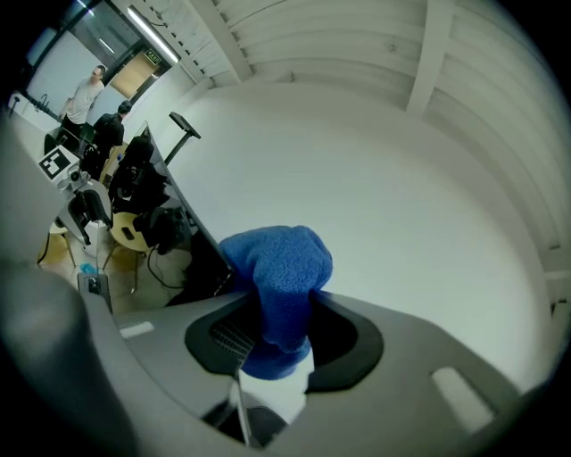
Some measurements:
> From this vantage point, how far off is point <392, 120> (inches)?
20.3 in.
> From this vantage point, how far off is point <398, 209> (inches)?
16.7 in.
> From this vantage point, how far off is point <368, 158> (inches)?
19.5 in.
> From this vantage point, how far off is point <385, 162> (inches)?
18.9 in.
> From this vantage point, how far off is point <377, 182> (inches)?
18.5 in.
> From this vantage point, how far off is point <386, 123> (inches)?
20.5 in.
